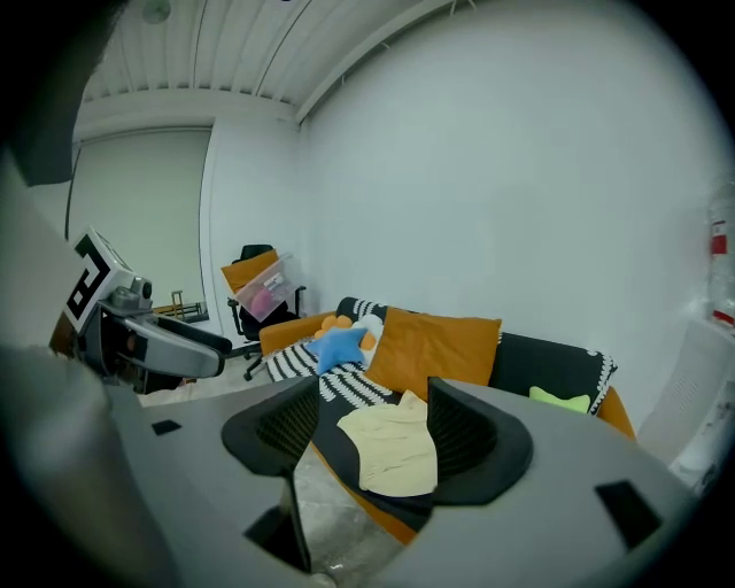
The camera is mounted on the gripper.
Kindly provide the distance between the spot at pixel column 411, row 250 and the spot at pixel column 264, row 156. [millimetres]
1847
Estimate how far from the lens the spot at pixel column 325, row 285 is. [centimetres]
158.3
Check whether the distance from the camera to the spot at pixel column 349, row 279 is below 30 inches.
No.
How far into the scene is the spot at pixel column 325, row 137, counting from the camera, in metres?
1.290
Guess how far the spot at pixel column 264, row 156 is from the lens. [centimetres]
136.6
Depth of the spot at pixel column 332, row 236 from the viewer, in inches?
54.5
